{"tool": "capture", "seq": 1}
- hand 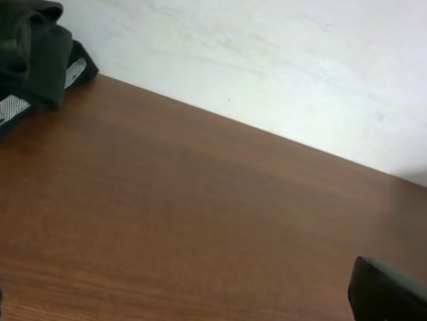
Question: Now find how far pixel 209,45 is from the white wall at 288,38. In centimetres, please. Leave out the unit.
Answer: 12.5

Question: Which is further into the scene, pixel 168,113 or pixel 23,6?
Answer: pixel 168,113

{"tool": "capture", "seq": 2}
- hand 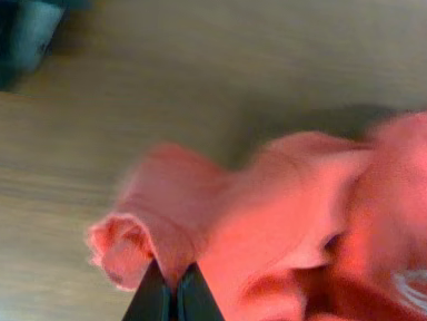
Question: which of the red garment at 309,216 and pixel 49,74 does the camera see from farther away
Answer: pixel 49,74

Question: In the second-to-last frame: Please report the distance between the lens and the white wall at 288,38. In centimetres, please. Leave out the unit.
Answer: 58.1

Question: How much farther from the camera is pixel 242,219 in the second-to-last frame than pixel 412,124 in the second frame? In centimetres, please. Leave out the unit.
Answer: 6.4

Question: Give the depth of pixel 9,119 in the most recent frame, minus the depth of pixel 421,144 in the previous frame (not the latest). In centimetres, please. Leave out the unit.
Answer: -36.9

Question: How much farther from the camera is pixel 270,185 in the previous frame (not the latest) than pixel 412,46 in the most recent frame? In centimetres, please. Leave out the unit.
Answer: 10.2

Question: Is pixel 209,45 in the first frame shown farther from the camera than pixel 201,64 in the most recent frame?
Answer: Yes.

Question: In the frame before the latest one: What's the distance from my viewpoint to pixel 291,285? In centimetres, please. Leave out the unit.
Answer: 36.8

